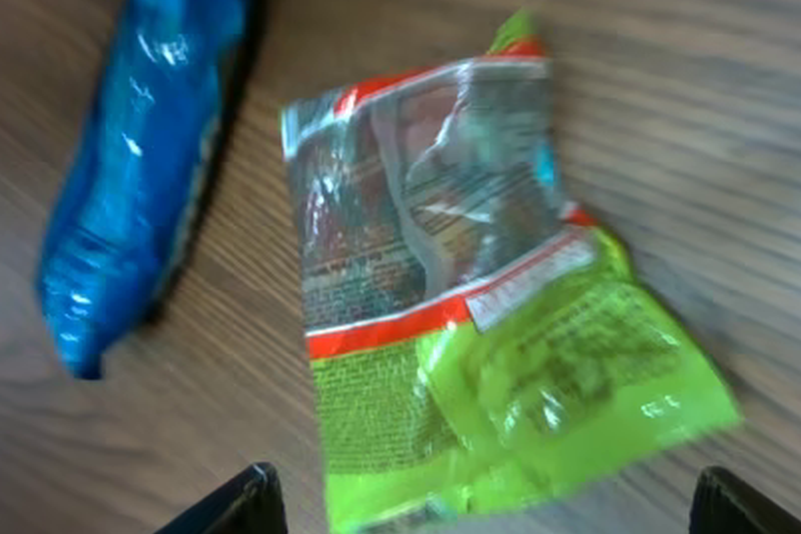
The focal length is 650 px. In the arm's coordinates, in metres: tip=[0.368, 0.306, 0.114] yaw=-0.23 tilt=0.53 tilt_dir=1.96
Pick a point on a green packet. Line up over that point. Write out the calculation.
Green packet: pixel (514, 375)
Where the gripper would land: (599, 378)
Gap right in the picture ≈ -0.025 m
Gap up in the picture ≈ 0.000 m
Picture right, in the arm's axes = (cos(yaw), sin(yaw)) = (cos(-0.23), sin(-0.23)) = (0.974, -0.228)
Picture up, in the arm's axes = (-sin(yaw), cos(yaw)) = (0.228, 0.974)
Move = gap right * picture right + gap up * picture up = -0.025 * (0.974, -0.228) + 0.000 * (0.228, 0.974) = (-0.024, 0.006) m
Target = tip + move = (0.368, 0.306) + (-0.024, 0.006) = (0.344, 0.312) m
Length of the move = sqrt((-0.024)^2 + 0.006^2) = 0.025 m
Lined up before the move (within 0.02 m)? 0.025 >= 0.02, so no
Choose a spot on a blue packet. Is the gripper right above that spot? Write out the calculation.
Blue packet: pixel (118, 233)
Where the gripper would land: (599, 378)
Gap right in the picture ≈ -0.180 m
Gap up in the picture ≈ 0.045 m
Picture right, in the arm's axes = (cos(yaw), sin(yaw)) = (cos(-0.23), sin(-0.23)) = (0.974, -0.228)
Picture up, in the arm's axes = (-sin(yaw), cos(yaw)) = (0.228, 0.974)
Move = gap right * picture right + gap up * picture up = -0.180 * (0.974, -0.228) + 0.045 * (0.228, 0.974) = (-0.165, 0.085) m
Target = tip + move = (0.368, 0.306) + (-0.165, 0.085) = (0.203, 0.391) m
Length of the move = sqrt((-0.165)^2 + 0.085^2) = 0.186 m
Lined up (within 0.02 m)? 0.186 >= 0.02, so no
